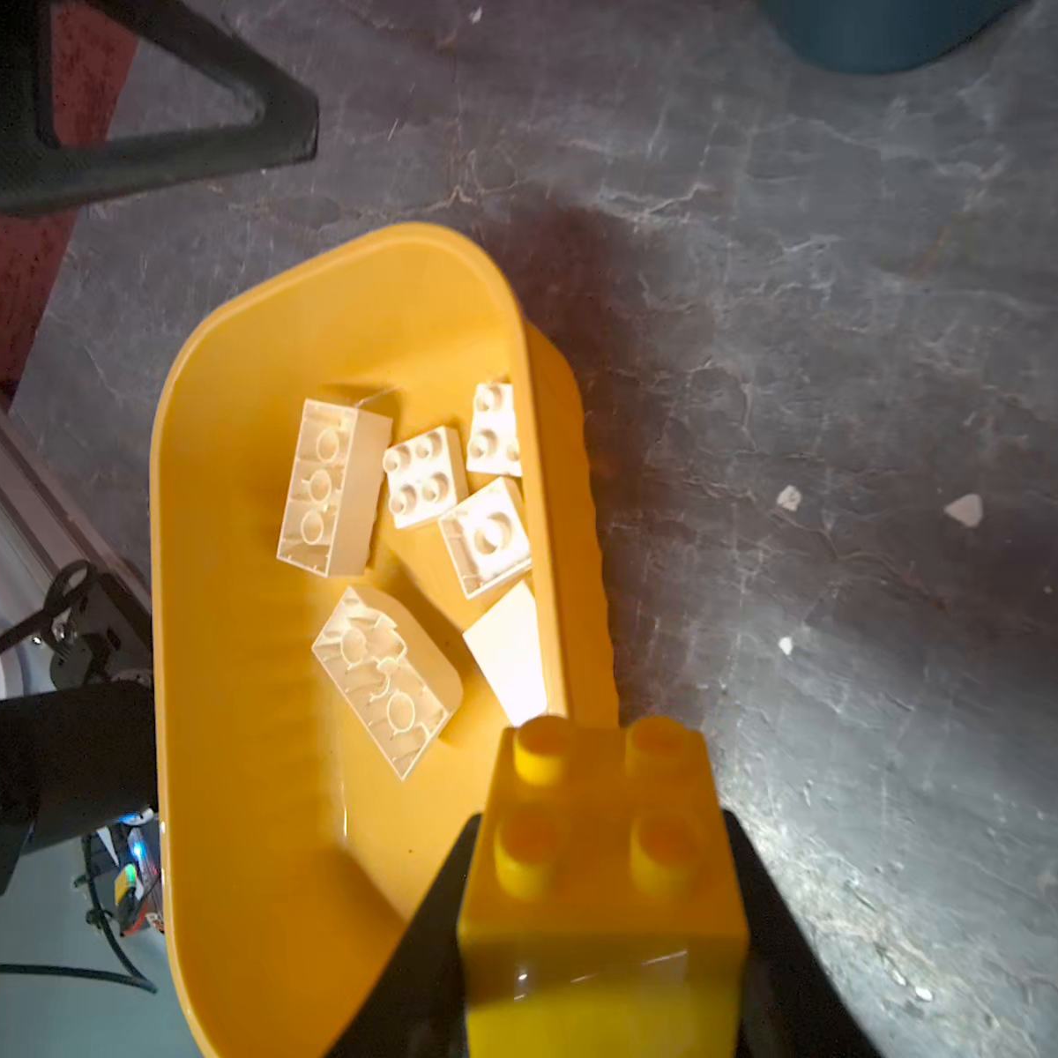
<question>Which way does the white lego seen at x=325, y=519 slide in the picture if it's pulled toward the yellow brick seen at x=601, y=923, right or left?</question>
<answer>right</answer>
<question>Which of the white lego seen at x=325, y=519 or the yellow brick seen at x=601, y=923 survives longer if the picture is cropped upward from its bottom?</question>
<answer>the white lego</answer>
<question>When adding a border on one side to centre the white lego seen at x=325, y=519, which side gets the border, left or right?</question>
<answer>left</answer>
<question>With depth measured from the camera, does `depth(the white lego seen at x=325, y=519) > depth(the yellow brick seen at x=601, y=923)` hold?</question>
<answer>yes</answer>
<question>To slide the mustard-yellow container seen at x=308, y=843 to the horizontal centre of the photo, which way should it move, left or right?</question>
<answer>right</answer>
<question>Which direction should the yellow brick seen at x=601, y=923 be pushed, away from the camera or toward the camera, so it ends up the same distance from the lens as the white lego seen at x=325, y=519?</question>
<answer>away from the camera</answer>
